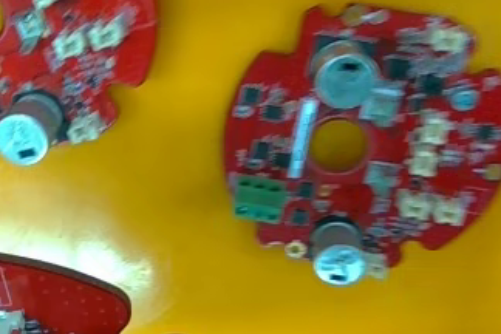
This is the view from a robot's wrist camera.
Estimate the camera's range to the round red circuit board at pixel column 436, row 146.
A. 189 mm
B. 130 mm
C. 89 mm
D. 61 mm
A
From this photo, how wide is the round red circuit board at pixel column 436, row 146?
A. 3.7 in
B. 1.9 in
A
